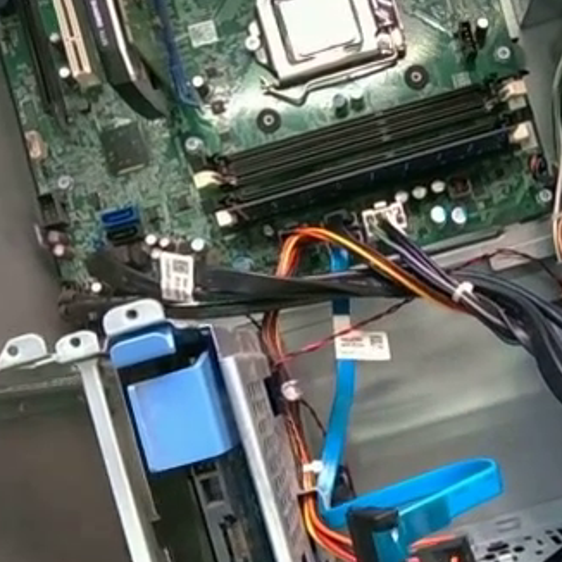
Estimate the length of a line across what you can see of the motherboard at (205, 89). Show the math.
Actual span ≈ 24.9 cm
Opposite edges: (17, 107), (520, 60)
Span in pixels = √((520 - 17)² + (107 - 60)²) = 505 px
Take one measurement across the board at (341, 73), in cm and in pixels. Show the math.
Actual span ≈ 24.7 cm
Opposite edges: (19, 120), (516, 49)
Span in pixels = √((516 - 19)² + (120 - 49)²) = 502 px
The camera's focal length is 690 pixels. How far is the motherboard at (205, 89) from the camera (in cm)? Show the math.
Distance = focal length × actual span / span in pixels = 690 × 24.9 / 505 = 34.0 cm
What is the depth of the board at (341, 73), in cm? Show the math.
Distance = focal length × actual span / span in pixels = 690 × 24.7 / 502 = 34.0 cm
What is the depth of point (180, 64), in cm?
33.5
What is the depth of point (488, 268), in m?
0.340
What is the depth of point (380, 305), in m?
0.297
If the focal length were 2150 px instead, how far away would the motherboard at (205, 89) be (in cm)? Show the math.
Distance = focal length × actual span / span in pixels = 2150 × 24.9 / 505 = 106.0 cm
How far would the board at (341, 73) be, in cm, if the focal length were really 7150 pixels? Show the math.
Distance = focal length × actual span / span in pixels = 7150 × 24.7 / 502 = 351.8 cm
